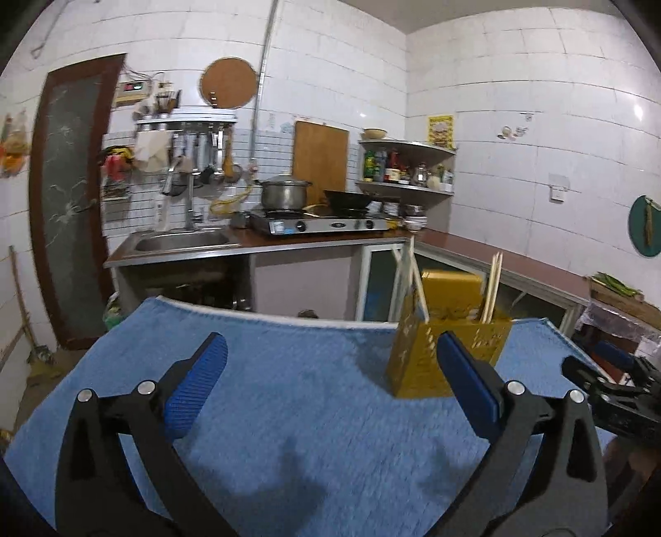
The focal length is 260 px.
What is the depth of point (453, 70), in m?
1.454
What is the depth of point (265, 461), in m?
0.206
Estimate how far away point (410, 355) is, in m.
0.291
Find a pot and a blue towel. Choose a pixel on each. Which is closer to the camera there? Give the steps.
Pot: pixel (283, 193), depth ≈ 120.6 cm
Blue towel: pixel (299, 443), depth ≈ 23.6 cm
Compare the depths: 23.6 < 120.6
Answer: blue towel
